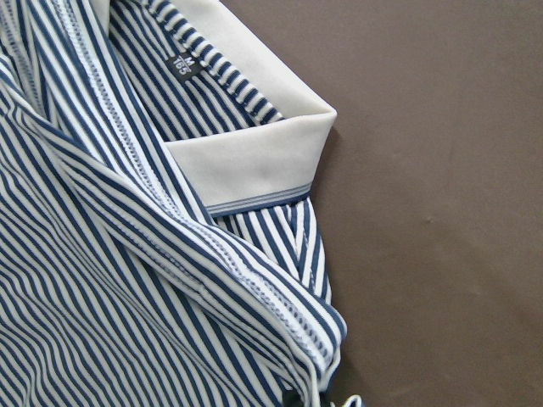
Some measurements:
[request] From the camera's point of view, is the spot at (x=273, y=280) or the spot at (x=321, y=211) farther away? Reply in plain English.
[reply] Ranking the spot at (x=321, y=211) and the spot at (x=273, y=280) by depth, the farther comes out as the spot at (x=321, y=211).
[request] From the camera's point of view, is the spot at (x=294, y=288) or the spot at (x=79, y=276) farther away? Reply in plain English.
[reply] Ranking the spot at (x=79, y=276) and the spot at (x=294, y=288) by depth, the farther comes out as the spot at (x=79, y=276).
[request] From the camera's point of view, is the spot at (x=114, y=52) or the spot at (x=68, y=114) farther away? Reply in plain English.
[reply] Ranking the spot at (x=68, y=114) and the spot at (x=114, y=52) by depth, the farther comes out as the spot at (x=114, y=52).
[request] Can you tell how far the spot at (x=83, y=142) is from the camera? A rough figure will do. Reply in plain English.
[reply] Measured from the camera, the spot at (x=83, y=142) is 0.18m away.
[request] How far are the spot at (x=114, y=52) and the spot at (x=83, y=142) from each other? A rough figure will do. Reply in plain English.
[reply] The estimated distance from the spot at (x=83, y=142) to the spot at (x=114, y=52) is 0.06m.
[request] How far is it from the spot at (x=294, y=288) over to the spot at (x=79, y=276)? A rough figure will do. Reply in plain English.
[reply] The spot at (x=294, y=288) and the spot at (x=79, y=276) are 0.11m apart.
